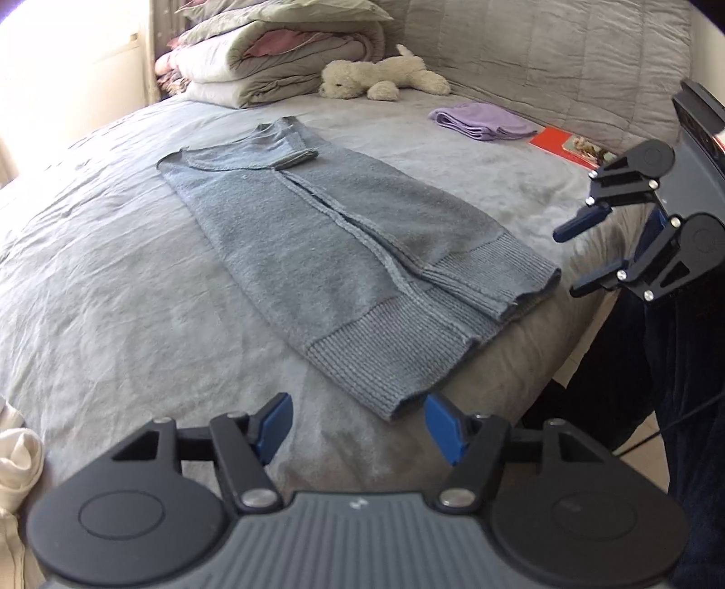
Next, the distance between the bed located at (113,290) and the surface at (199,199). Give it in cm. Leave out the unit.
14.7
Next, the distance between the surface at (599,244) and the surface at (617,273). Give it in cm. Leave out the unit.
15.0
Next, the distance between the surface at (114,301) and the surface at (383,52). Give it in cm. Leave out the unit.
110.5
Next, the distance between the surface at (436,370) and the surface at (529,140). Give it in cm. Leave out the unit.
59.2
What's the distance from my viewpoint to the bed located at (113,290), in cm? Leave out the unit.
26.6
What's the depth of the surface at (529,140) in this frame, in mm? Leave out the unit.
540
